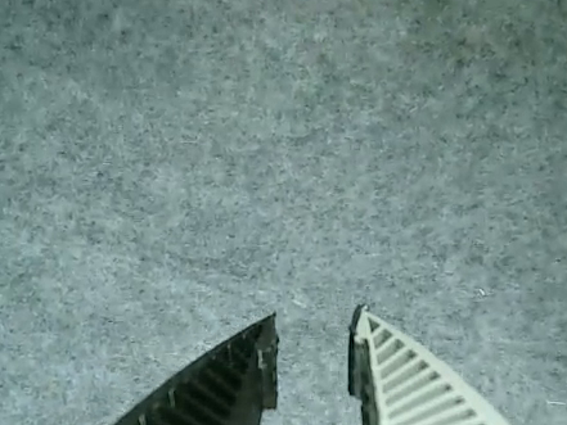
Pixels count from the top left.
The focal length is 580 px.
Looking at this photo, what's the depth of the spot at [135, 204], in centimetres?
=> Approx. 22.0cm
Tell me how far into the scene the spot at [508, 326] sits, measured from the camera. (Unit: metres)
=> Approx. 0.210m
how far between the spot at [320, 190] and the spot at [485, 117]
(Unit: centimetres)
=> Approx. 6.5cm
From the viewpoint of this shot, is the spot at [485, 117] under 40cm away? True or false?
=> True
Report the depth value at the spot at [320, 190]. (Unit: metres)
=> Approx. 0.214m
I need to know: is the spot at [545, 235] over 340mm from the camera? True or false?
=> False
